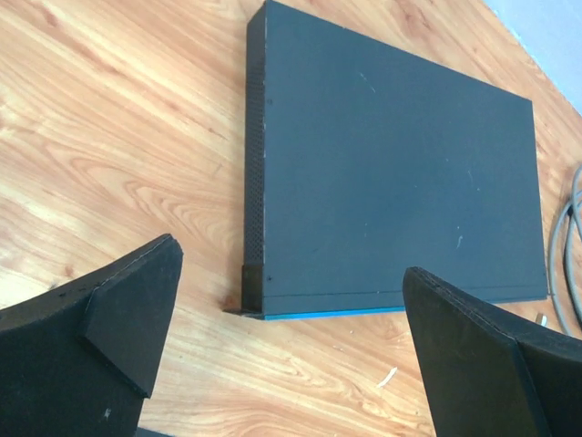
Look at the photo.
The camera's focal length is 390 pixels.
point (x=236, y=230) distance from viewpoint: 36.5 cm
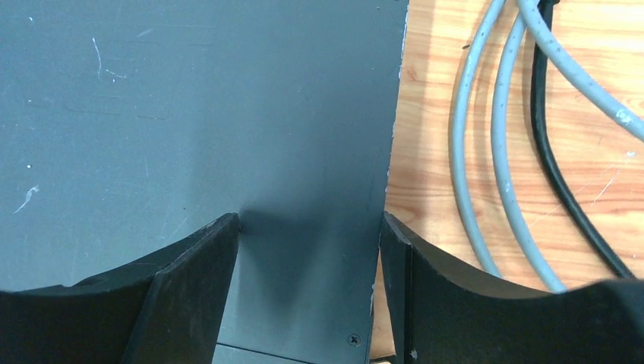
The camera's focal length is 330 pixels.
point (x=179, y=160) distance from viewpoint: 15.7 cm
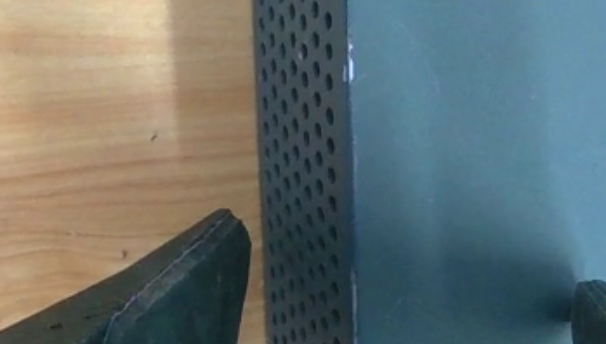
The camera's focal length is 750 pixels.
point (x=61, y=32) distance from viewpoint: 14.1 cm
